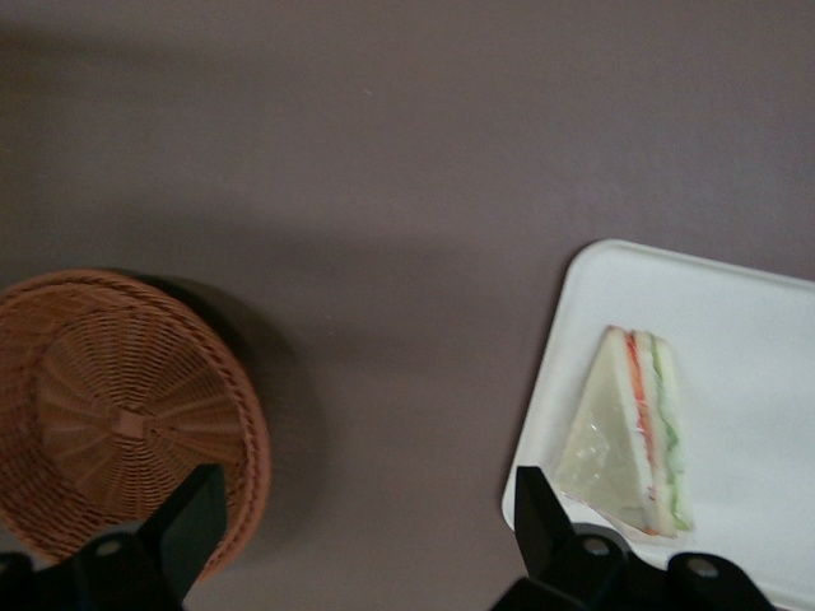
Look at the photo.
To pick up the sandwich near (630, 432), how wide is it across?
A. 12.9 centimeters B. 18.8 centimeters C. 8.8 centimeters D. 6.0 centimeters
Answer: C
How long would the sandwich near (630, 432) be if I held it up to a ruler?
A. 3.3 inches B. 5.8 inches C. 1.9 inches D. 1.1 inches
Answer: B
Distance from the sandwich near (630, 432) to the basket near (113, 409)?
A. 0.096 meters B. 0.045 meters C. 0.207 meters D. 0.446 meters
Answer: D
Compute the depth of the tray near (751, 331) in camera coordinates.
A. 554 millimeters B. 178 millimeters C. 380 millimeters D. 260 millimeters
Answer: C
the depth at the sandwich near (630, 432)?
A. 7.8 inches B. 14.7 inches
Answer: B
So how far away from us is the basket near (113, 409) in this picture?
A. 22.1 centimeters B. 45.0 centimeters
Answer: B
